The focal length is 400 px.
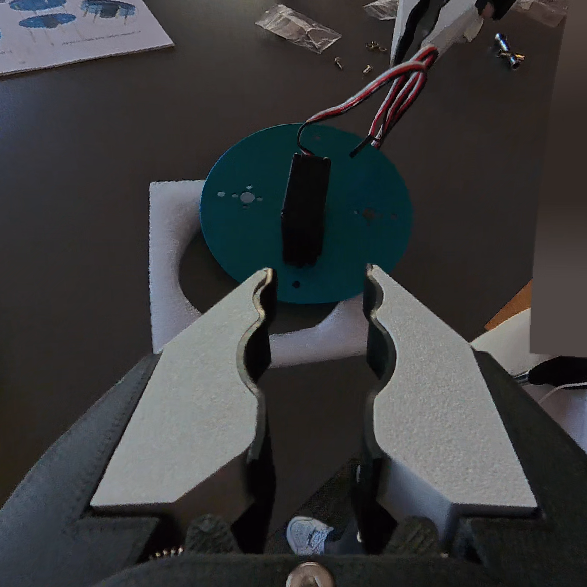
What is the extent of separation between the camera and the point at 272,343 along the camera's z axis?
0.20 m

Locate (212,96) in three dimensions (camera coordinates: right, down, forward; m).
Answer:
(-0.057, -0.141, 0.304)

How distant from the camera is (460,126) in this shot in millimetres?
317

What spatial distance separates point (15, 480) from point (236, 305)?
13.2cm

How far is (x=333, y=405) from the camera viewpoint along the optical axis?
0.19 m

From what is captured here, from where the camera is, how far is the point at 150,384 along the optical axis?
0.09 metres

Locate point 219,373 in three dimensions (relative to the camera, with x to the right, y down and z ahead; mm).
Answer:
(-16, 18, 89)

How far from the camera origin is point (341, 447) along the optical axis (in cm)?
18.4

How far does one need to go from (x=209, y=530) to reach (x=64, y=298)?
0.19m

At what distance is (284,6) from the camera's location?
36.7 centimetres

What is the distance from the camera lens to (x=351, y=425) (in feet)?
0.62

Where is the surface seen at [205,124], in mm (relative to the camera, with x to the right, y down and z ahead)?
(-59, -115, 288)

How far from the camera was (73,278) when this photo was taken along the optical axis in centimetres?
21.8

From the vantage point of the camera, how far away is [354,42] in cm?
36.0
